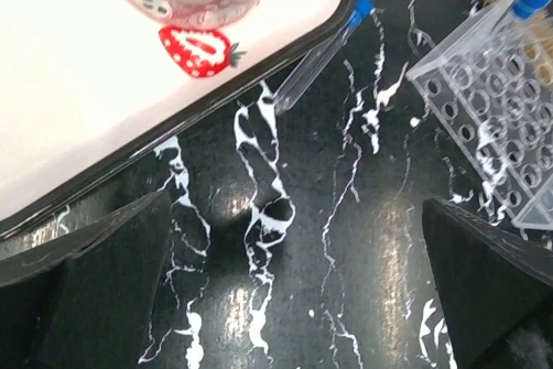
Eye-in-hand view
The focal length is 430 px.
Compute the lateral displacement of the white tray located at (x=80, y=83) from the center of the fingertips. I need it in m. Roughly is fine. 0.11 to the left
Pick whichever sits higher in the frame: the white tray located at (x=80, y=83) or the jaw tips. the white tray located at (x=80, y=83)
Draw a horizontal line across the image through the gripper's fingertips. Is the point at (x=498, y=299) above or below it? below
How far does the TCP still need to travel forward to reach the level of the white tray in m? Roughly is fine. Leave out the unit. 0.08
